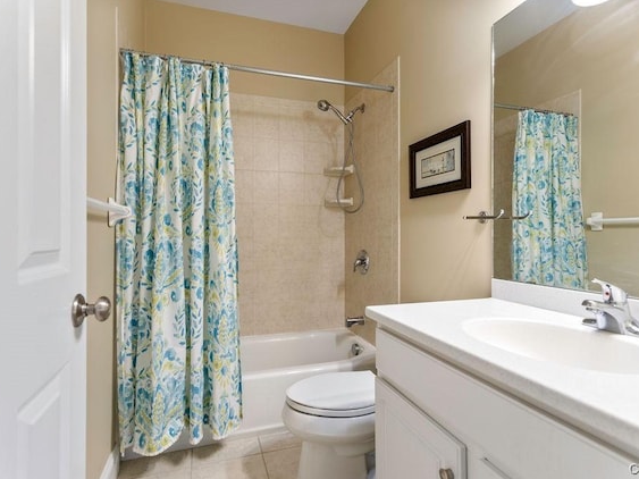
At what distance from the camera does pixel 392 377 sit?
0.88 m

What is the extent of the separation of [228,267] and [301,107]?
1.45m

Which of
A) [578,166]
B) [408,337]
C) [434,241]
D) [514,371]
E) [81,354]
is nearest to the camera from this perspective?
[514,371]

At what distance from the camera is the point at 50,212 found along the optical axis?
1.68ft

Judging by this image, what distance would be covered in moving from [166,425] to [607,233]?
1791mm

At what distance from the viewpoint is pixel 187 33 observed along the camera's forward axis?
6.99 ft

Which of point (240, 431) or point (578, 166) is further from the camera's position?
point (240, 431)

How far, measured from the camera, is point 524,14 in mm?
1108

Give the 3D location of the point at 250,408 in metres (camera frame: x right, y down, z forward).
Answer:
(-0.38, 0.91, 1.71)

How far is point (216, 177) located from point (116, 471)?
1.41 metres

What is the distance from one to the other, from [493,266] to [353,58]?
190 centimetres

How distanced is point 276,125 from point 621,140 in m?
1.94

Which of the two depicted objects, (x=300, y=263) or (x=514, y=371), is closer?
(x=514, y=371)

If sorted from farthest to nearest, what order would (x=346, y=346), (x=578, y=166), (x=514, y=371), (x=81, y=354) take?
(x=346, y=346), (x=578, y=166), (x=81, y=354), (x=514, y=371)

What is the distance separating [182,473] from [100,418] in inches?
19.4

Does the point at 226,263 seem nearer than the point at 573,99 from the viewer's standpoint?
No

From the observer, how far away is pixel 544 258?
1.07 meters

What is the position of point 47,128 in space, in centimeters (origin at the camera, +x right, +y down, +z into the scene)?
(-44, -18, 50)

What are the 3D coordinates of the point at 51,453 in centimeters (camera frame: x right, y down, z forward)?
(-43, 34, 50)

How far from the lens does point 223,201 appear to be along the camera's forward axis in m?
1.57

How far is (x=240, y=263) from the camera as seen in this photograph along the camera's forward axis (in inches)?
89.2

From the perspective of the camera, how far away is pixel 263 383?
172 cm

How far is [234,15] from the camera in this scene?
7.31 feet
